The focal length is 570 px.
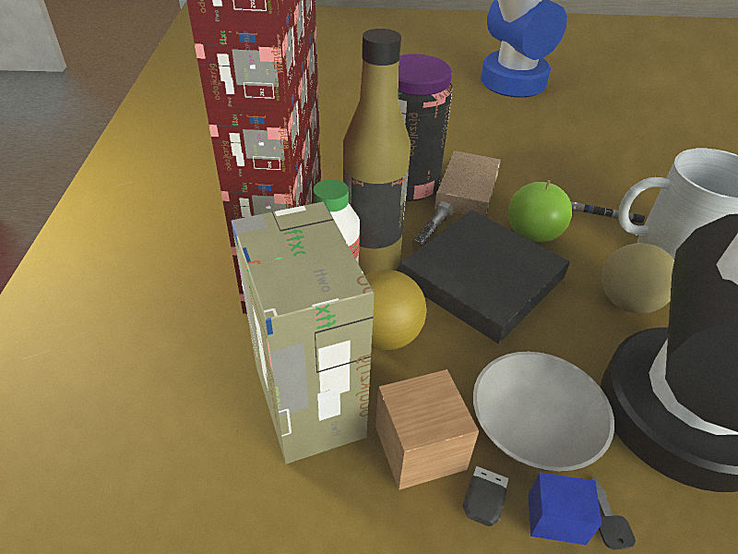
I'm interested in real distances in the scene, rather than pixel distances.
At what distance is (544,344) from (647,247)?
13.0 centimetres

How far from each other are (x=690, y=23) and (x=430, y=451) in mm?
1137

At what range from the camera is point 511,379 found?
48.2cm

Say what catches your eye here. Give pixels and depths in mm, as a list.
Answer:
- block (564, 509): 376 mm
- ball (638, 278): 512 mm
- box (307, 326): 334 mm
- bowl (543, 411): 466 mm

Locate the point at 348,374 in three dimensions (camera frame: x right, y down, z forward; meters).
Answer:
(-0.014, 0.065, 0.381)

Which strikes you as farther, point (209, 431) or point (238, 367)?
point (238, 367)

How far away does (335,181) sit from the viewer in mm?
497

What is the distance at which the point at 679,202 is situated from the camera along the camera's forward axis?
1.816 ft

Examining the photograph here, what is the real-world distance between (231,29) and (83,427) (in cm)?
31.9

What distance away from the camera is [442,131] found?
62.2cm

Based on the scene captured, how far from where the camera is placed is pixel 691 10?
115.2cm

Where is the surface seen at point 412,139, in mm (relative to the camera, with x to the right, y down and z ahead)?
(47, -147, 612)

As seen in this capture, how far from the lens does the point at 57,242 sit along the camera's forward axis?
1.978ft

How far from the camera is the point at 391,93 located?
46.0 centimetres

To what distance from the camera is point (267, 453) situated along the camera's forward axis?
43.6cm

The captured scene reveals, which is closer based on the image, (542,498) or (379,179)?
(542,498)

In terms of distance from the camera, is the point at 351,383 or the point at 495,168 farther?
the point at 495,168

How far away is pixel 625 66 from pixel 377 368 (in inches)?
30.72
